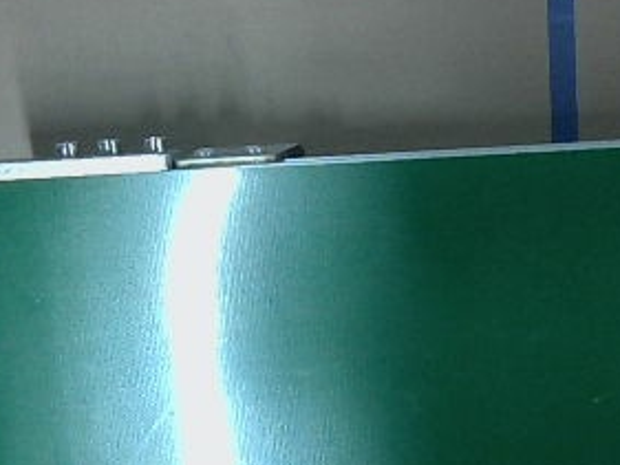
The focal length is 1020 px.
the point at (219, 388) distance from lens	33.7 cm
the point at (25, 393) z-depth	34.3 cm
depth reading for the point at (56, 325)	34.0 cm
